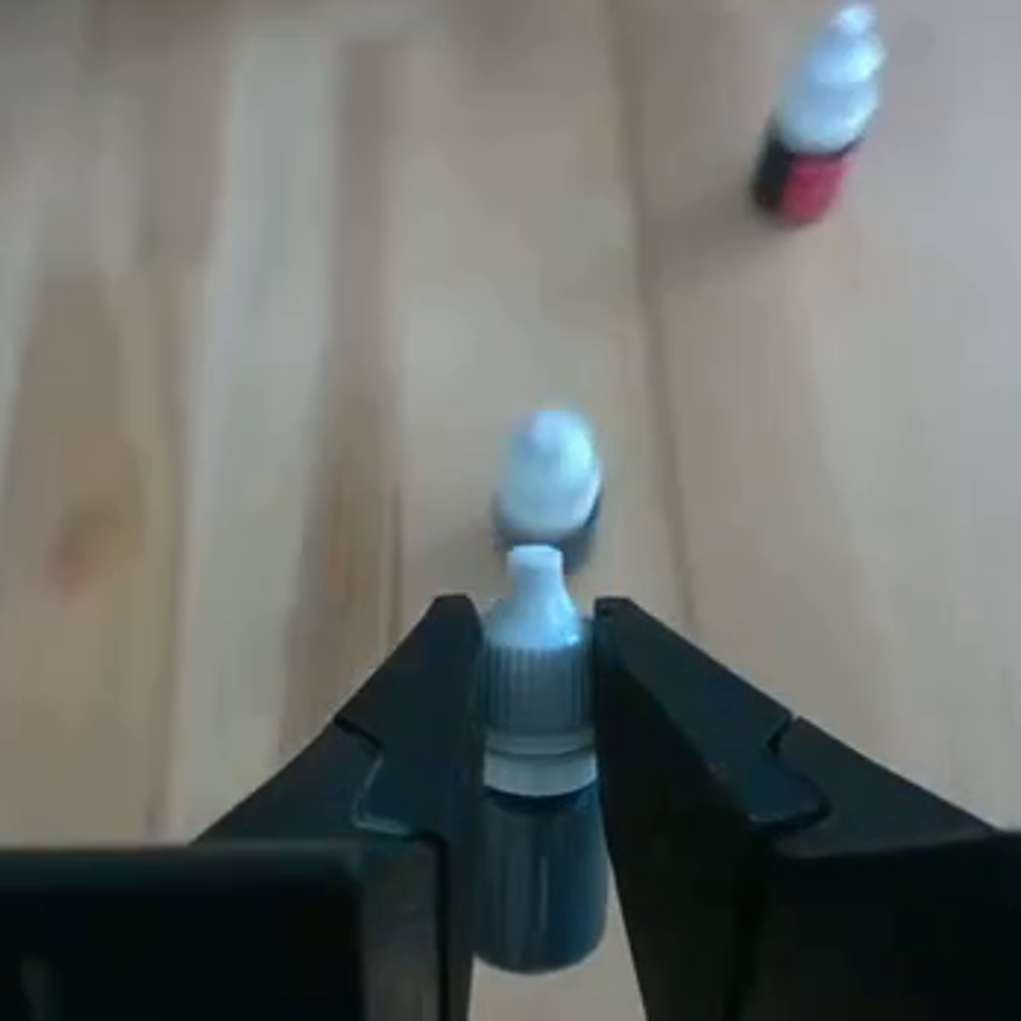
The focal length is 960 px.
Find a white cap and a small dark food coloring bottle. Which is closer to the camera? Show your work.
White cap: at (555, 467), depth ≈ 15.3 cm
Small dark food coloring bottle: at (814, 127), depth ≈ 19.1 cm
Depths: 15.3 < 19.1
Answer: white cap
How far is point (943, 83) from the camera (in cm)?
22.5
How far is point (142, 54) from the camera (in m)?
0.253
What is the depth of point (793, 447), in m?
0.193
